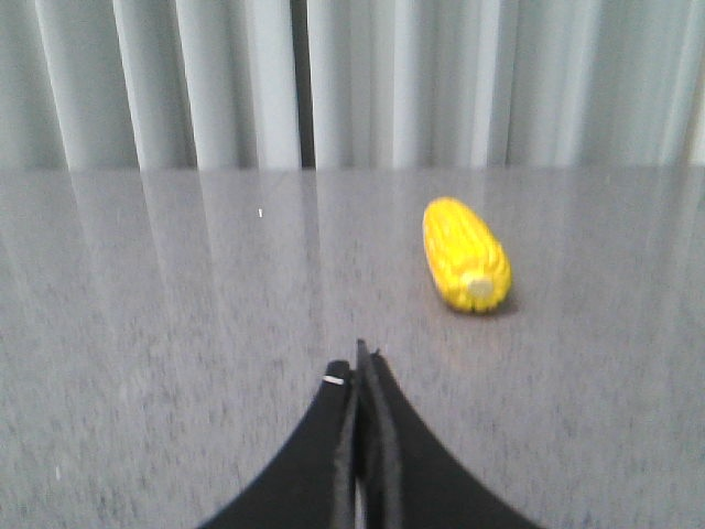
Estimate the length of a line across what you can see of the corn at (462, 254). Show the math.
Actual size ≈ 5.0 cm
Edges: (431, 270), (495, 238)
Size in the image = √((495 − 431)² + (270 − 238)²) = 72 px
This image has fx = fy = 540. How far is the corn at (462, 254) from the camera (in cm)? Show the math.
Depth = focal length × actual size ÷ size in the image = 540 × 5.0 ÷ 72 = 37.5 cm
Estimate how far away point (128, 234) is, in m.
0.538
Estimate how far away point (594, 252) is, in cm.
46.9
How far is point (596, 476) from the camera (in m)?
0.237
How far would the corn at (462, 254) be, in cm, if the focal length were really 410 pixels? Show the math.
Depth = focal length × actual size ÷ size in the image = 410 × 5.0 ÷ 72 = 28.5 cm
